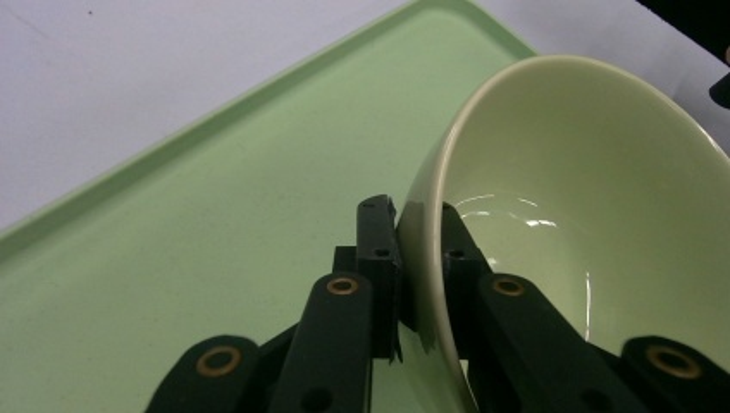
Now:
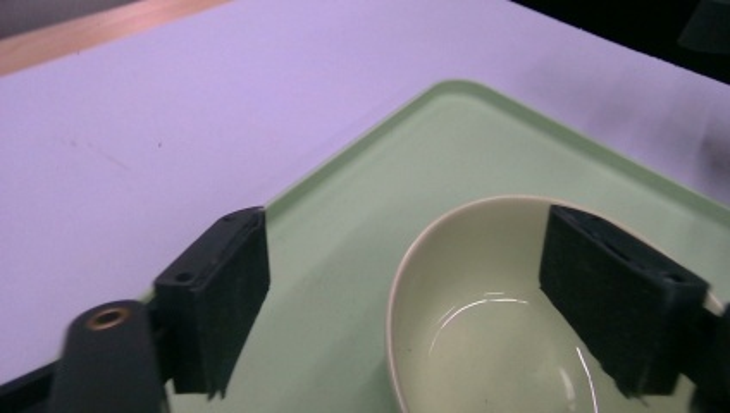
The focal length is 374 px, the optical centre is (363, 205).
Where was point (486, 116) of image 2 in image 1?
[474, 40]
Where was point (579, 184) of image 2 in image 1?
hidden
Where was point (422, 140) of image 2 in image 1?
[405, 56]
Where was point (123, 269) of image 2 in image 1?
[46, 161]
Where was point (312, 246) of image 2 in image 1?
[276, 159]
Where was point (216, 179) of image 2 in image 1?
[165, 68]
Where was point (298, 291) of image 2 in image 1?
[258, 206]
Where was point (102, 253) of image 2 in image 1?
[17, 139]
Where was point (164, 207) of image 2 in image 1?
[99, 93]
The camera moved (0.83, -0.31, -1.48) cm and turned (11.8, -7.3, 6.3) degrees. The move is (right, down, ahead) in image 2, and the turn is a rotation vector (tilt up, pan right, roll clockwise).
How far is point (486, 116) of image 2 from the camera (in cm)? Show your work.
Same point in image 1: (474, 40)
Lens distortion: small
With the camera's turn undone = (474, 40) rotated by (-11.8, 7.3, -6.3) degrees = (504, 107)
Shift in x = 504 − 486 = 18 px
Pixels from centre = 504 − 363 = 141 px
Depth = (focal length × move right − pixels from centre × move ahead) / shift = (374 × 0.83 − 141 × (-1.48)) / 18 = (310.42 − (-208.68)) / 18 = 519.1 / 18 = 28.8 cm
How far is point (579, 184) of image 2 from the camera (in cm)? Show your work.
Same point in image 1: hidden, so can't triangulate
Estimated depth ≈ 25.0 cm
